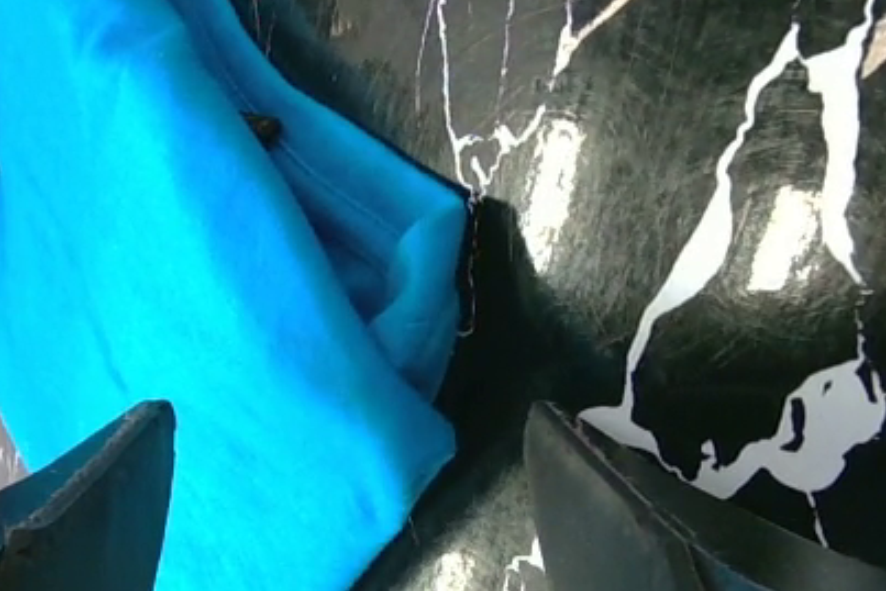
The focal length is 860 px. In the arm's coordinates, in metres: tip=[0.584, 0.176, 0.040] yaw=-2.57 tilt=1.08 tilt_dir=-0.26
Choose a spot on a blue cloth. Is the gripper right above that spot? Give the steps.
Blue cloth: pixel (161, 258)
Going straight down, the gripper lands at: (405, 404)
Error right in the image ≈ -0.067 m
Error up in the image ≈ 0.023 m
Image right, in the arm's axes = (cos(yaw), sin(yaw)) = (cos(-2.57), sin(-2.57)) = (-0.841, -0.541)
Image up, in the arm's axes = (-sin(yaw), cos(yaw)) = (0.541, -0.841)
Move = error right * image right + error up * image up = -0.067 * (-0.841, -0.541) + 0.023 * (0.541, -0.841) = (0.069, 0.017) m
Target = tip + move = (0.584, 0.176) + (0.069, 0.017) = (0.653, 0.193) m
Length of the move = sqrt(0.069^2 + 0.017^2) = 0.071 m
Lined up (within 0.02 m)? 0.071 >= 0.02, so no
